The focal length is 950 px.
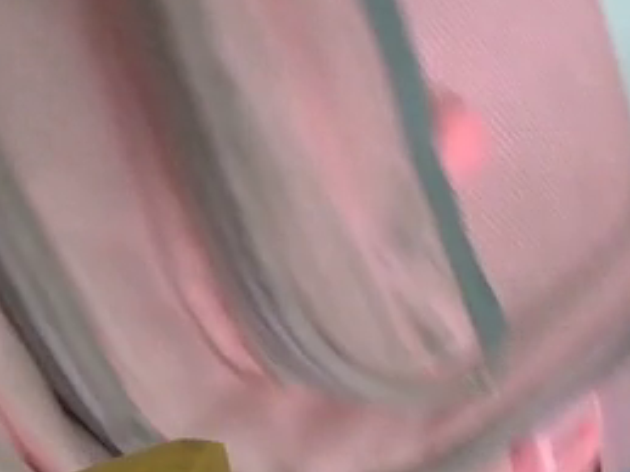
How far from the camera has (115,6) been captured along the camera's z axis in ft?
0.53

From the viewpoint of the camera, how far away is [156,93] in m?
0.16

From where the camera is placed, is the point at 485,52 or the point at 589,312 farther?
the point at 589,312

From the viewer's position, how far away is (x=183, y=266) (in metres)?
0.18

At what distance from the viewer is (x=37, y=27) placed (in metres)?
0.16

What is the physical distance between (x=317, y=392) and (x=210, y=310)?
0.03m

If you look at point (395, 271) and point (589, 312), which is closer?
point (395, 271)

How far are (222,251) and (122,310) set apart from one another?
0.02m

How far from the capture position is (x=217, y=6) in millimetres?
160

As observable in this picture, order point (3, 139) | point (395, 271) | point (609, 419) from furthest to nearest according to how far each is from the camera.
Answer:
point (609, 419), point (395, 271), point (3, 139)

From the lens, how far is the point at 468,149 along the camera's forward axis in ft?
0.68

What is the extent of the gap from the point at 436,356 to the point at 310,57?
0.218 ft

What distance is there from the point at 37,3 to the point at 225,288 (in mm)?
59

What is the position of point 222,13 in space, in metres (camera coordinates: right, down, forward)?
(-0.015, -0.038, 0.161)

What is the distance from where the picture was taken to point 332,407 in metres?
0.20

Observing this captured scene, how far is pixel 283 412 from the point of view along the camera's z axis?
0.20 metres

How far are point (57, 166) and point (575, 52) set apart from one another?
138 millimetres

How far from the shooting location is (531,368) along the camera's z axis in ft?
0.81

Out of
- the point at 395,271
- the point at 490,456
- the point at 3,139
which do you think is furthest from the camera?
the point at 490,456

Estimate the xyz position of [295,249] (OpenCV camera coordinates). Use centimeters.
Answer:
(-0.3, 0.2, 17.3)

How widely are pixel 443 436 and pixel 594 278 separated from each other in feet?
0.21

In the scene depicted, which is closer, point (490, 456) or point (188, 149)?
point (188, 149)

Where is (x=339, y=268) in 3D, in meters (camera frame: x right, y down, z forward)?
(0.005, 0.006, 0.180)
